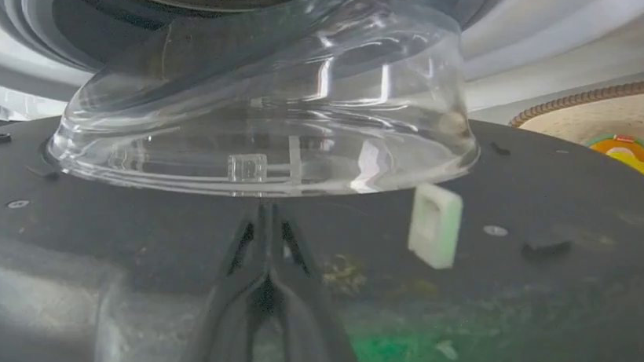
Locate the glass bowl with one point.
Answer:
(261, 118)

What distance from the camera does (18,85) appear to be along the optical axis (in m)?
0.321

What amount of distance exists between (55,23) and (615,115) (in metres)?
0.543

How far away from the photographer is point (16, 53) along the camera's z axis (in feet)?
0.907

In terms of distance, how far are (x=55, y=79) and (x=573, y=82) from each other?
1.694 feet

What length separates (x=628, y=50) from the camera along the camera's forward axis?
1.108 ft

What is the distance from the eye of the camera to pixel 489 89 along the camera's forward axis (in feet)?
1.559

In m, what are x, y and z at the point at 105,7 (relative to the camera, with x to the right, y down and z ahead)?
(-0.193, -0.157, 0.324)

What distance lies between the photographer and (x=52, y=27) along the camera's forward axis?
0.778 ft

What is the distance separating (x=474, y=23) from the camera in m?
0.312

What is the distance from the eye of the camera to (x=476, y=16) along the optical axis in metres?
0.295

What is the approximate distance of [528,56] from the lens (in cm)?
36.7

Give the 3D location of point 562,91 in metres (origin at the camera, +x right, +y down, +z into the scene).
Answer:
(0.262, -0.099, 0.470)
